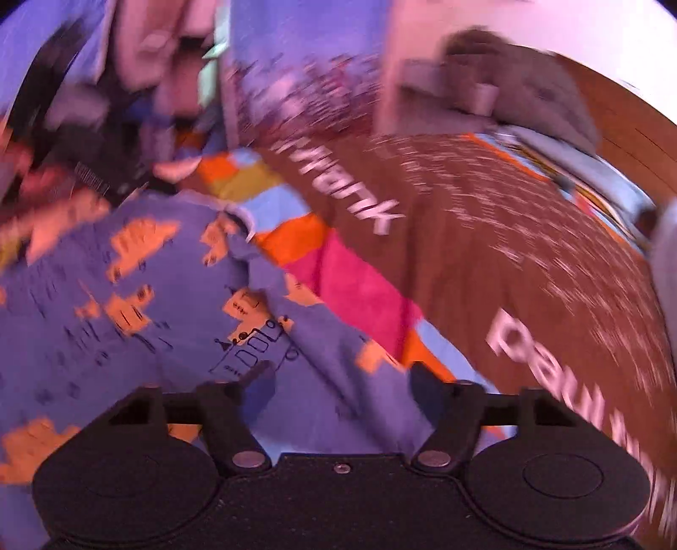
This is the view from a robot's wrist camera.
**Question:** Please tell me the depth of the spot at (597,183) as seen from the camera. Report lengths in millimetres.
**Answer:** 786 mm

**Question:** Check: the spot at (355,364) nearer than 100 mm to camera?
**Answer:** No

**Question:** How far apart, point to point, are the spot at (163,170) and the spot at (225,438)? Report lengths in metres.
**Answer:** 0.413 m

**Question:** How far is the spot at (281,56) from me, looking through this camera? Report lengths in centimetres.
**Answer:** 70.9 cm

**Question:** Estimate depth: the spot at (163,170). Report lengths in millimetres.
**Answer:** 354 mm

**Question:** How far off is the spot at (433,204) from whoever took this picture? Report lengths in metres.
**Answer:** 0.446 m

